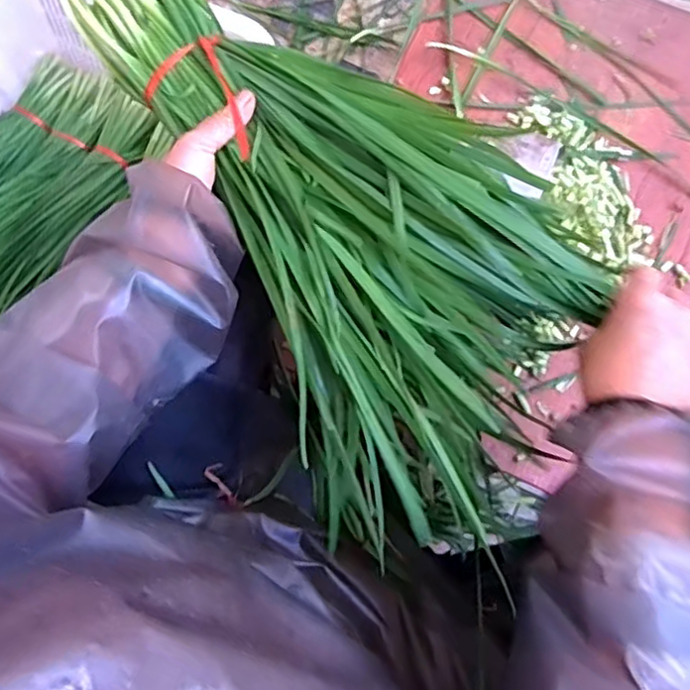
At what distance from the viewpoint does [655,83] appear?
0.765m

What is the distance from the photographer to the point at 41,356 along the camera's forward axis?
391mm

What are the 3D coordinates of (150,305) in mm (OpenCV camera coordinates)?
(-134, -27, 424)

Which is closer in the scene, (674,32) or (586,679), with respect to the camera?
(586,679)

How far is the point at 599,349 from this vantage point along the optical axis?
439 millimetres

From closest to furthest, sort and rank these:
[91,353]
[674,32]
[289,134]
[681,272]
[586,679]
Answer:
[586,679]
[91,353]
[289,134]
[681,272]
[674,32]

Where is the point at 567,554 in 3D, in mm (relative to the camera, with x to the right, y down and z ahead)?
(129, 123, 391)

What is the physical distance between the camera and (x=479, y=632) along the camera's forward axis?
0.510m

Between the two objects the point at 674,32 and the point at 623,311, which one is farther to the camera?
the point at 674,32

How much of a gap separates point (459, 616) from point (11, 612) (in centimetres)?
36.2

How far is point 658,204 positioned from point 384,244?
16.27 inches

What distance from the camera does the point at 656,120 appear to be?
74.9 cm

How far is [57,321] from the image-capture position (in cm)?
40.3

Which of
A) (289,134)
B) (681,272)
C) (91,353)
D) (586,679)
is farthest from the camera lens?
(681,272)

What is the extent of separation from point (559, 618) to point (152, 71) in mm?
471

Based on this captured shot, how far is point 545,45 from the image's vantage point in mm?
767

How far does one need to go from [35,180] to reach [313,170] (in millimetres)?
571

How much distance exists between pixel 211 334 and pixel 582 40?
0.613 metres

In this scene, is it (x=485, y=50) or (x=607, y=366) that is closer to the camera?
(x=607, y=366)

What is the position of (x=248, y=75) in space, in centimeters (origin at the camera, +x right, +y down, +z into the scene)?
(-7.4, -20.3, 46.9)

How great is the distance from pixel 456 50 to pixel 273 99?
37.4cm

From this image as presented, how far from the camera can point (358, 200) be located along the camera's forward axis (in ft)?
1.469

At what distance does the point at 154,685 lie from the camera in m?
0.272
